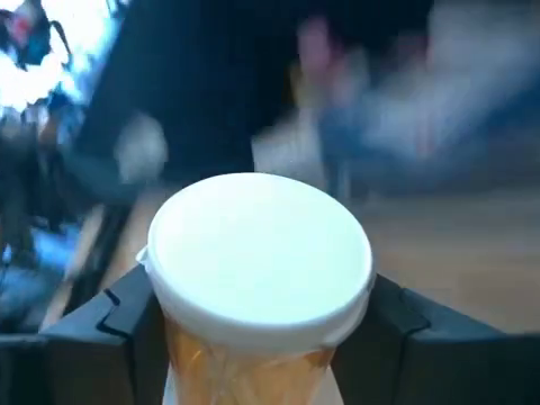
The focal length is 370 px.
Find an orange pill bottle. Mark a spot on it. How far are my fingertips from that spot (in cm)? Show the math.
Where the fingertips would meet: at (253, 264), depth ≈ 10.9 cm
Orange pill bottle: at (258, 282), depth ≈ 6.9 cm
Ahead = object depth − fingertip depth = 6.9 − 10.9 = -4.0 cm
Right of the fingertips ≈ -0.3 cm
Down from the fingertips ≈ -0.3 cm
Distance = √(ahead² + right² + down²) = √((-4.0)² + (-0.3)² + (-0.3)²) = 4.0 cm
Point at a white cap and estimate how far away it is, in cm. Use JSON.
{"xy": [258, 253], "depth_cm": 7.4}
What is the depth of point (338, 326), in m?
0.064
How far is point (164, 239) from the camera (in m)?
0.076
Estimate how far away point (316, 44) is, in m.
0.418
